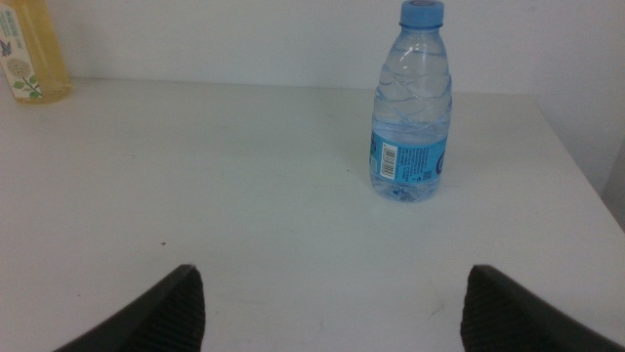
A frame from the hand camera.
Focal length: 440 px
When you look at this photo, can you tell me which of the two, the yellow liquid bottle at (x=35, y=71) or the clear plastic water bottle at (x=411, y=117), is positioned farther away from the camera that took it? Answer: The yellow liquid bottle.
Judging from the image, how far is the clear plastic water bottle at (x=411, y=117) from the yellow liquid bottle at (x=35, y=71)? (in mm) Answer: 491 mm.
